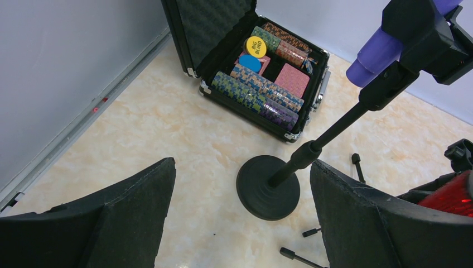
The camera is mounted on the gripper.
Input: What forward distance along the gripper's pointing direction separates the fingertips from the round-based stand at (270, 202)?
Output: approximately 8.2 centimeters
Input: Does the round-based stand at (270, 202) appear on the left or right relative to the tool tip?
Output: right
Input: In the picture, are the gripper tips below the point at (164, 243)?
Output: no
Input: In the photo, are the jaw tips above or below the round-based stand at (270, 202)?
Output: above
